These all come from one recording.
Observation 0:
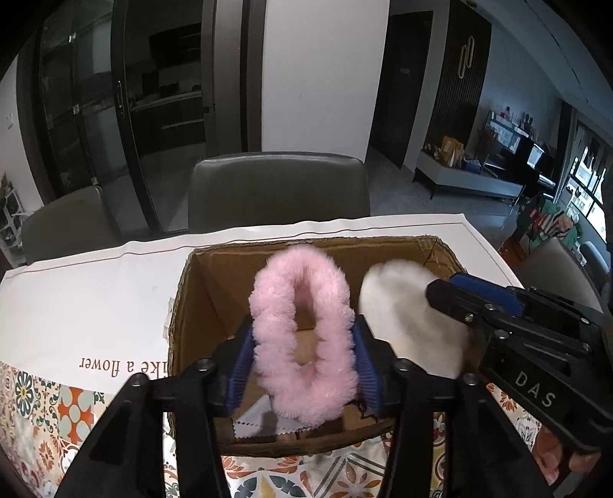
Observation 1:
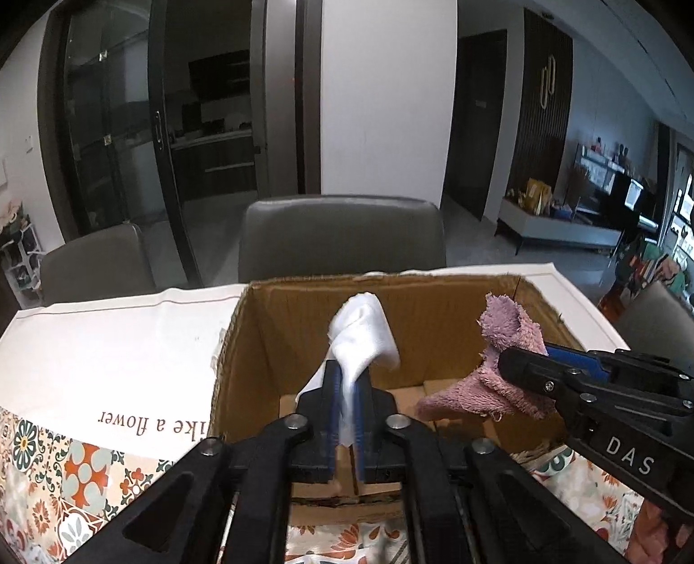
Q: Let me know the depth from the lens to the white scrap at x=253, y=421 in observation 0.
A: About 19.9 centimetres
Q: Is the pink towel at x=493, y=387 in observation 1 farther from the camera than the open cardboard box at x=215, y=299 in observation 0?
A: No
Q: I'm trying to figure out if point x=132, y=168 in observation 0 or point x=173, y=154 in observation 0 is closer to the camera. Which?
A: Point x=132, y=168 in observation 0
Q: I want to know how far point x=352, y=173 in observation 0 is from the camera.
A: About 44.0 centimetres
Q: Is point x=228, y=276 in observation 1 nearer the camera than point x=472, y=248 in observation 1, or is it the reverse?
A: Point x=228, y=276 in observation 1
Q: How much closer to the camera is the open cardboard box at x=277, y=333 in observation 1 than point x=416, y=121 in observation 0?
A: 177.9 centimetres
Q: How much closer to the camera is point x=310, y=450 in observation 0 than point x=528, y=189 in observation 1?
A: 181.8 centimetres
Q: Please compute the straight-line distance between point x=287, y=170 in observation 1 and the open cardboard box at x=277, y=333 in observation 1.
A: About 117.2 centimetres
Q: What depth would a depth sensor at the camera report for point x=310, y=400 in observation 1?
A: About 8.7 centimetres
